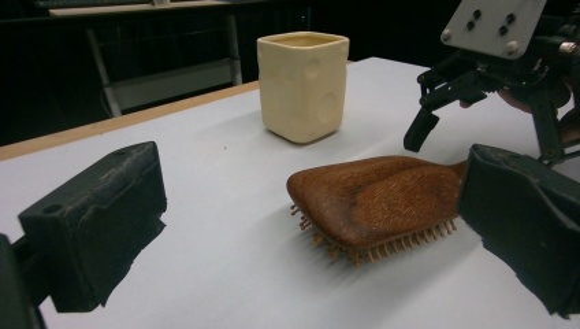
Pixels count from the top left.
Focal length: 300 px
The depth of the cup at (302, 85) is thirty centimetres.
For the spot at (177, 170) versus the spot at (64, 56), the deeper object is the spot at (64, 56).
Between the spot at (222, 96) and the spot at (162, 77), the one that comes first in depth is the spot at (222, 96).
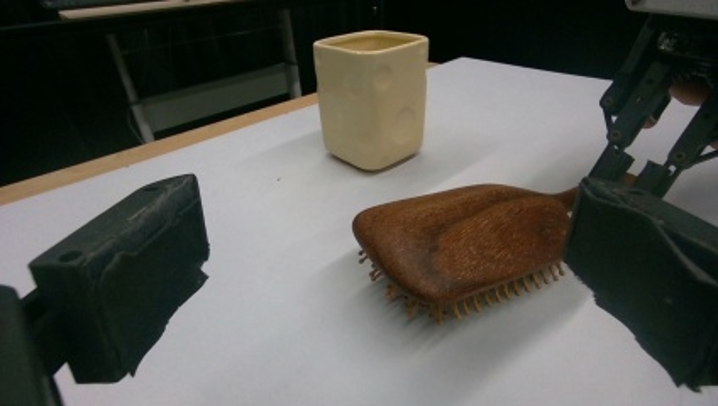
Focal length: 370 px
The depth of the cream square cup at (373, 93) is thirty centimetres.
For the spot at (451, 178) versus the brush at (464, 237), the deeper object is the spot at (451, 178).
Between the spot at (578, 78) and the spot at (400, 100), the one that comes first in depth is the spot at (400, 100).
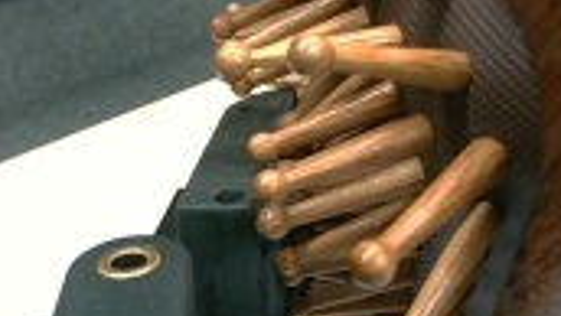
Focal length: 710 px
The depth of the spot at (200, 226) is eight centimetres.
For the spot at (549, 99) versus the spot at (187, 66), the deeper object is the spot at (187, 66).
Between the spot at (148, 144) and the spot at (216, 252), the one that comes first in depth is the spot at (216, 252).
